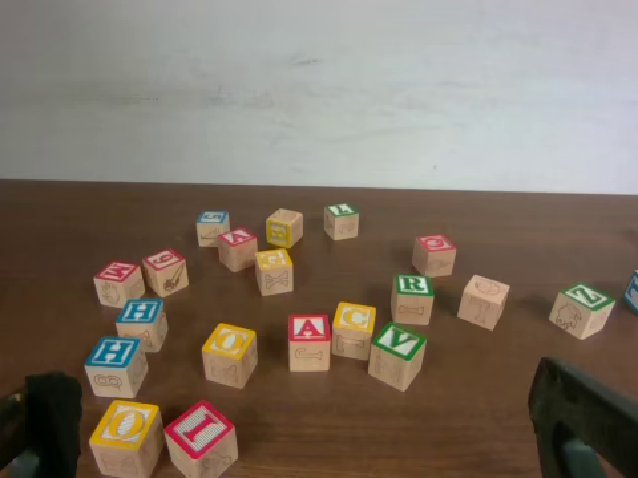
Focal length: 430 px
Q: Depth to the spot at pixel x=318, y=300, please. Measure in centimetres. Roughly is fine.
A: About 39 cm from the camera.
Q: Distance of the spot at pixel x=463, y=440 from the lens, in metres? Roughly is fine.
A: Roughly 0.28 m from the viewpoint.
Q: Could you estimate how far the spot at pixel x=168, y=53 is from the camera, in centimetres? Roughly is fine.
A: Estimated at 54 cm.
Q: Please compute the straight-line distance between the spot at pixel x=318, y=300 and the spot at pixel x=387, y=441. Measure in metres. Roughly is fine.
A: Roughly 0.15 m in a straight line.
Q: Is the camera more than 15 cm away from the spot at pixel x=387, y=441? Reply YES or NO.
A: YES
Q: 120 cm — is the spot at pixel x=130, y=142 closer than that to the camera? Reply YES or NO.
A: YES
